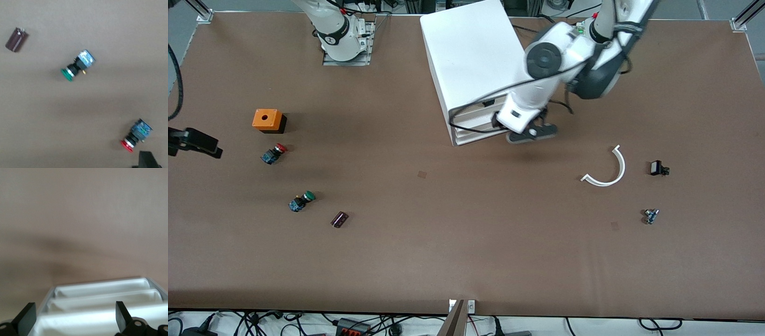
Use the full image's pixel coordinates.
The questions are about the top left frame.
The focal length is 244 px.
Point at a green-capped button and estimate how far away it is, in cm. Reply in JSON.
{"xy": [78, 65], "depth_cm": 55.6}
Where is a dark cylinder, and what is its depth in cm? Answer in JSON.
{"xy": [16, 39], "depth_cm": 54.5}
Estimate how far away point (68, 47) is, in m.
0.574
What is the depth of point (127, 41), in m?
0.576
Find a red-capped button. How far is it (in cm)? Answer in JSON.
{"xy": [136, 135], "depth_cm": 57.9}
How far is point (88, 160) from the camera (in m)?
0.613
